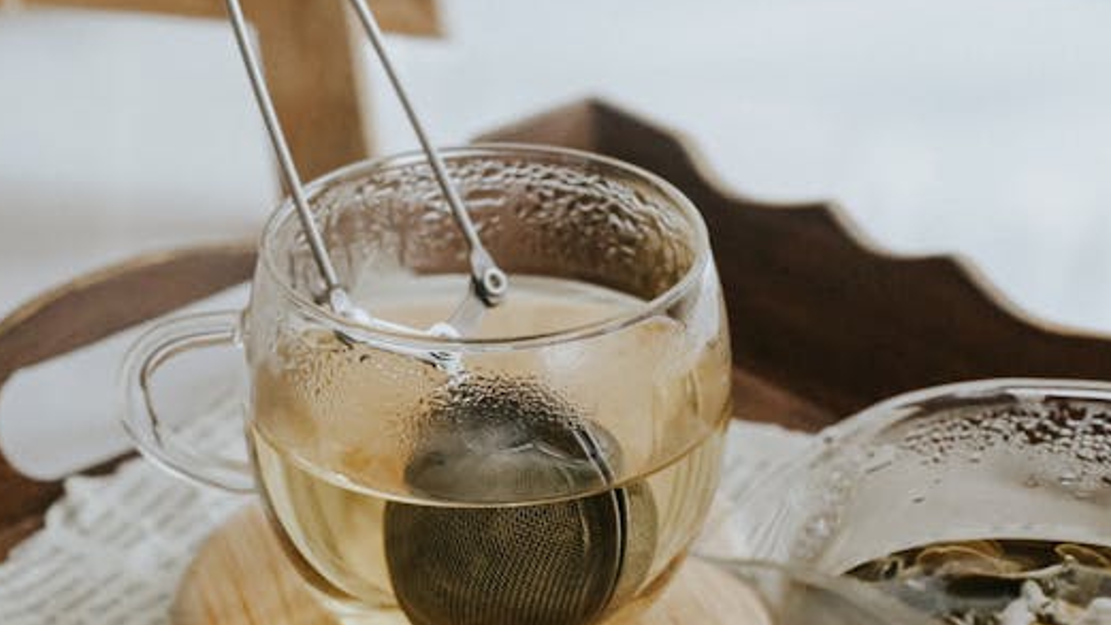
Tell me the distance from the viewpoint to the glass teacup @ (474,414).
0.567 meters
How far off is the clear glass cup handle @ (146,408) from whoever took this picture?
0.621 meters
If you measured from the camera, would the point at (282,376) or the point at (896,346) be closer?
the point at (282,376)
Can you measure the point at (619,205) to the metal infuser handle @ (288,173)?
0.076 meters
From this vantage point, how far off is the mesh strainer ball @ (514,523)?
0.558 meters
Find out if the metal infuser handle @ (288,173) is farther than 0.3 meters from the camera
True or false?
true
Are the camera and the point at (1024,540) separated by more than 0.95 meters? True or false?
false
